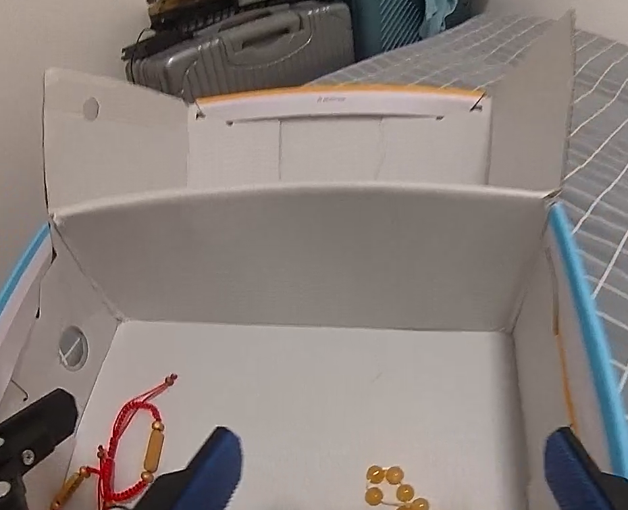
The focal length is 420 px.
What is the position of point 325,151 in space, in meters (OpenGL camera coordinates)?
(0.010, 0.112, -0.442)

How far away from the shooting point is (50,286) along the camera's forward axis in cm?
26.1

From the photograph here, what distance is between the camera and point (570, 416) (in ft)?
0.463

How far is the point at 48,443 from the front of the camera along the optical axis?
0.117 m

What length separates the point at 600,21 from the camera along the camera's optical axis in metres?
0.782

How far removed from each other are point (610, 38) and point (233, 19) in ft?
2.980

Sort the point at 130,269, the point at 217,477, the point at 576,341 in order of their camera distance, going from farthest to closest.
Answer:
the point at 130,269
the point at 576,341
the point at 217,477

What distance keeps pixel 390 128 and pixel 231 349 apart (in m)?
0.276

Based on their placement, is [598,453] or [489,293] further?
[489,293]

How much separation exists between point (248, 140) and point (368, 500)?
38.2cm

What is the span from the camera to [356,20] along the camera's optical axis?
839 mm

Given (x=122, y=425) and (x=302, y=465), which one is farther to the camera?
(x=122, y=425)

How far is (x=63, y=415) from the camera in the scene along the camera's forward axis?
0.133 m

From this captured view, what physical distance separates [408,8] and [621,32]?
55.6 cm

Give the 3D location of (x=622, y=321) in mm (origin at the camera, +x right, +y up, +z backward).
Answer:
(240, -45, -259)

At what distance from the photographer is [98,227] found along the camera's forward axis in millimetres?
265

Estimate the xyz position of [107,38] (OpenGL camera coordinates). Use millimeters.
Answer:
(-459, 471, -728)

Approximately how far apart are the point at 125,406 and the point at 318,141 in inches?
12.57

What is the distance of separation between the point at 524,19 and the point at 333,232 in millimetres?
1055

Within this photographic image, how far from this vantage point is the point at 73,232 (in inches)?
10.64

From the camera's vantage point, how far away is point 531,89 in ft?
0.830

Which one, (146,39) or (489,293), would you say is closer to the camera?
(489,293)

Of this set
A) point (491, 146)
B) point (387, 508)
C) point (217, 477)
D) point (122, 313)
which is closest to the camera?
point (217, 477)
